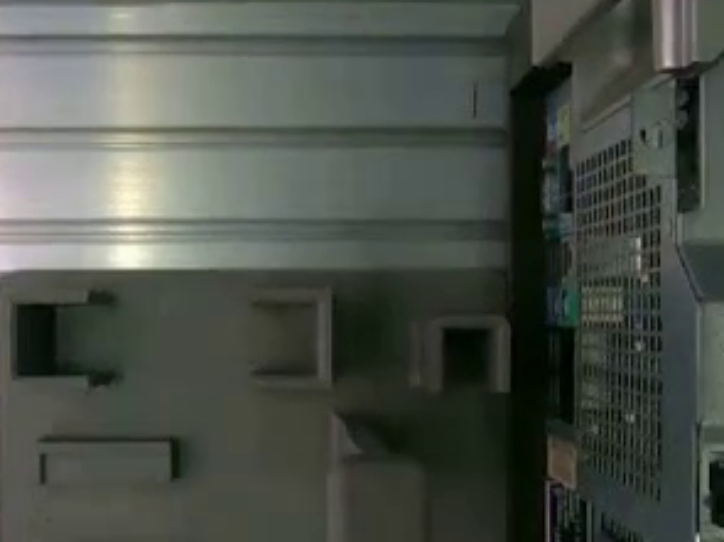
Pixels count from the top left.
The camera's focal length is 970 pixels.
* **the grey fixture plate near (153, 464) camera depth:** 39.1 centimetres
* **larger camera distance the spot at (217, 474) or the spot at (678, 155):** the spot at (217, 474)
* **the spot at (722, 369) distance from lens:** 25.4 centimetres
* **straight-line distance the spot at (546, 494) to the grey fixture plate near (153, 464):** 16.4 centimetres
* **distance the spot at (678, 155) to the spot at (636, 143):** 3.3 centimetres
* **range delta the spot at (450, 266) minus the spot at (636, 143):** 11.8 centimetres
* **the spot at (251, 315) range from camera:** 40.7 centimetres
